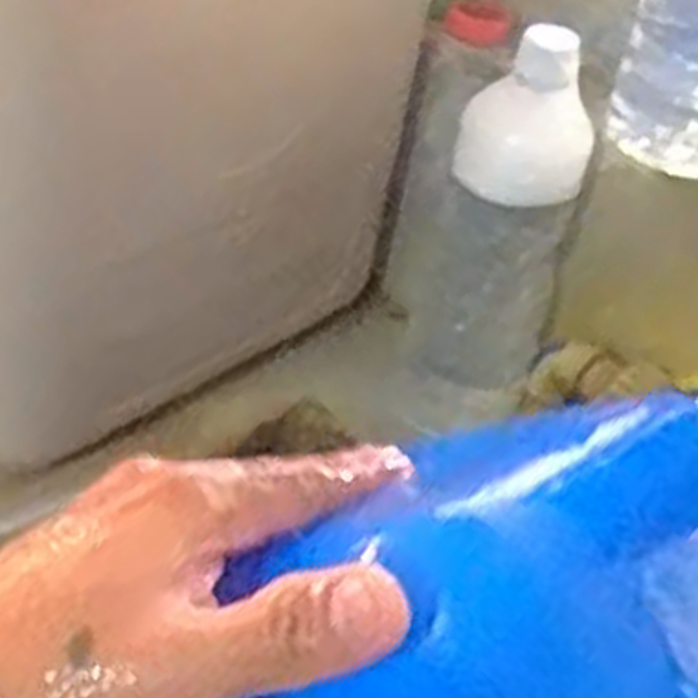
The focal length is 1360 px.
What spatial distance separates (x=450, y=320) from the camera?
32.18 inches

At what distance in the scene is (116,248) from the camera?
75.3cm

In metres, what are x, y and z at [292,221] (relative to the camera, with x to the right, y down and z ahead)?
(-0.033, -0.076, 0.808)

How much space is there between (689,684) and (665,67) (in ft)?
1.039

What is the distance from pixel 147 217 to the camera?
748mm

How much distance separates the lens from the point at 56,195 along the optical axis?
719 mm

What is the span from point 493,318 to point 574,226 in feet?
0.237

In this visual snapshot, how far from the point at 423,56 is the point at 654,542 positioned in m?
0.324

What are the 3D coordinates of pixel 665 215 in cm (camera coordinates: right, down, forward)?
(17.4, -7.5, 77.6)

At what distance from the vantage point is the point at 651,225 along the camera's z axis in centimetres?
78.5

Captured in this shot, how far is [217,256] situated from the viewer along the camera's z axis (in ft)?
2.596

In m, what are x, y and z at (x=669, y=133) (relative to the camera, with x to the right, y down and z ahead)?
(0.177, -0.121, 0.772)

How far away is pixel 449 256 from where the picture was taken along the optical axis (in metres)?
0.798

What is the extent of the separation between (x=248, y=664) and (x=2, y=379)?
49.2 cm

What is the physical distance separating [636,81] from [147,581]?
515 millimetres

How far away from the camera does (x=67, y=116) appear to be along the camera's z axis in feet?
2.241

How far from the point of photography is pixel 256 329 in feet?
2.758
